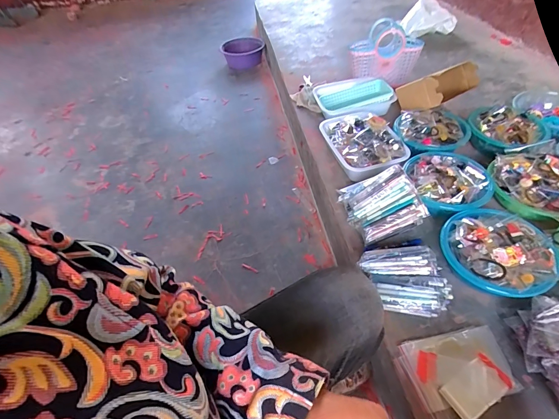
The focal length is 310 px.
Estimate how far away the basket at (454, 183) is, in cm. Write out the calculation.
Endpoints: (409, 178), (491, 178)
Physical size ≈ 21.9 cm
Size in pixels = 491 − 409 = 82 px
Depth = focal length × physical size ÷ size in pixels = 310 × 21.9 ÷ 82 = 82.8 cm
